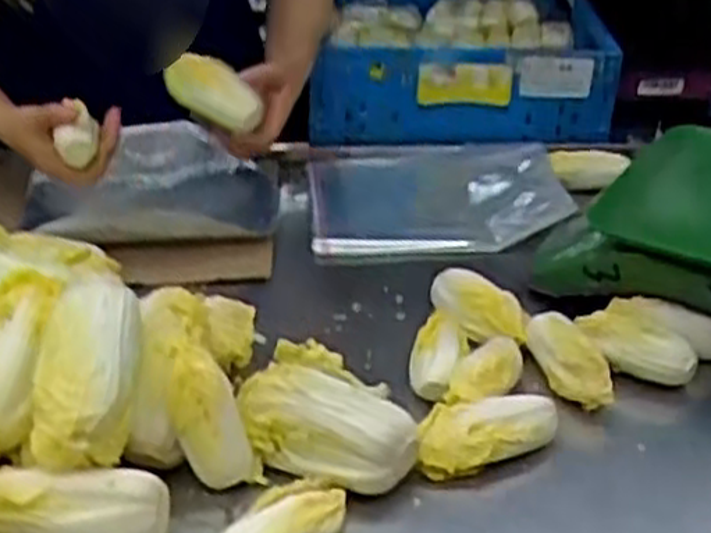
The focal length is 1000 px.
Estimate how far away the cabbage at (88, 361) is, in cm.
75.9
